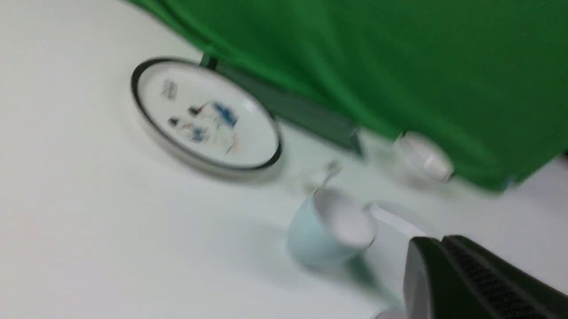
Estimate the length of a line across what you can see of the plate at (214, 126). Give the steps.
Physical size ≈ 18.2 cm
Opposite edges: (131, 75), (276, 161)
Size in pixels = √((276 − 131)² + (161 − 75)²) = 169 px
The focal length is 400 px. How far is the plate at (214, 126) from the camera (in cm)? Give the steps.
Distance = focal length × physical size ÷ size in pixels = 400 × 18.2 ÷ 169 = 43.1 cm
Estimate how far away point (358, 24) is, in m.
0.625
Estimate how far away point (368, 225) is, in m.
0.413
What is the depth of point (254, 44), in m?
0.632
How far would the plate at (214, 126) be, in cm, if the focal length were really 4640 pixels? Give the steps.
Distance = focal length × physical size ÷ size in pixels = 4640 × 18.2 ÷ 169 = 499.7 cm
